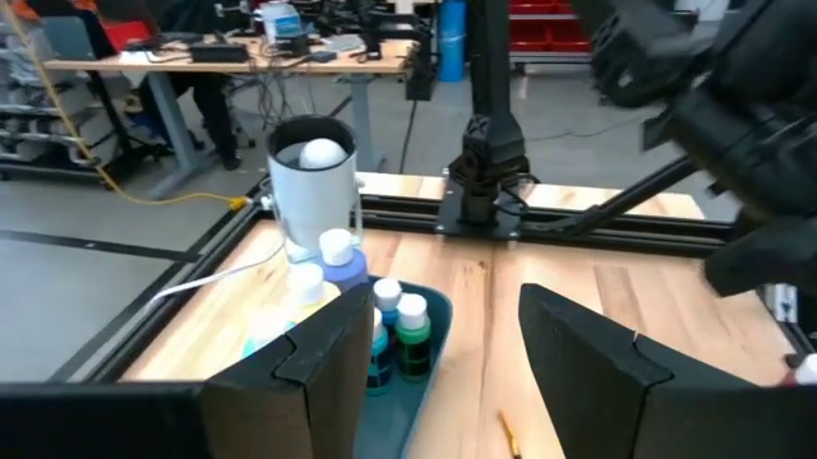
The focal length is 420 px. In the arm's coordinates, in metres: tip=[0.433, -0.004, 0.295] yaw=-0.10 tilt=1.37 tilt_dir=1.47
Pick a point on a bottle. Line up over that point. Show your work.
Bottle: pixel (412, 320)
Going straight down, the gripper lands: below the image
Error right in the image: about -0.012 m
Error up in the image: about 0.205 m
Image right, in the arm's axes = (cos(yaw), sin(yaw)) = (cos(-0.10), sin(-0.10)) = (0.995, -0.100)
Image up, in the arm's axes = (-sin(yaw), cos(yaw)) = (0.100, 0.995)
Move = error right * image right + error up * image up = -0.012 * (0.995, -0.100) + 0.205 * (0.100, 0.995) = (0.009, 0.205) m
Goal = tip + move = (0.433, -0.004) + (0.009, 0.205) = (0.442, 0.201) m
Length of the move = sqrt(0.009^2 + 0.205^2) = 0.205 m
Already lined up (within 0.02 m)? 0.205 >= 0.02, so no
